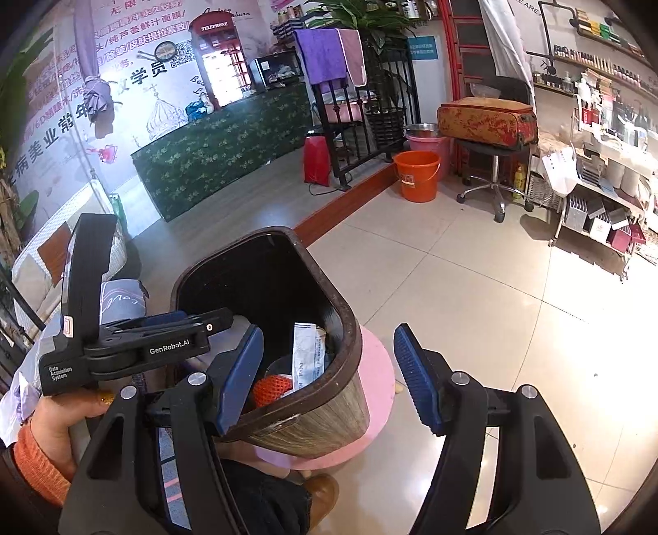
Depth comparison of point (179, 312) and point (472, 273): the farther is point (472, 273).
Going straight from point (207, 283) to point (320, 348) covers 8.6 in.
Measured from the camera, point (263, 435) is 7.4 in away.
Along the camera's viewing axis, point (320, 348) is 16.5 in out.
